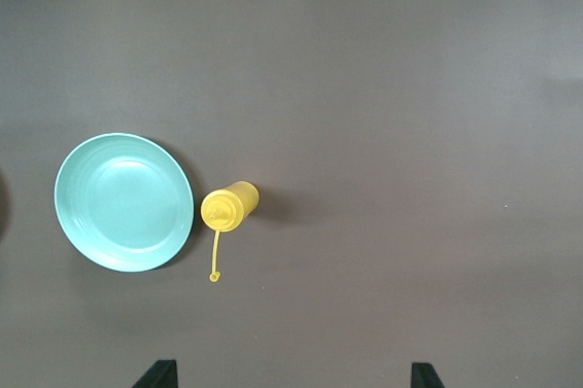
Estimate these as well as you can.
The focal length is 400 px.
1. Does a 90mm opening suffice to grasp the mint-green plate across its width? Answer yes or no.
No
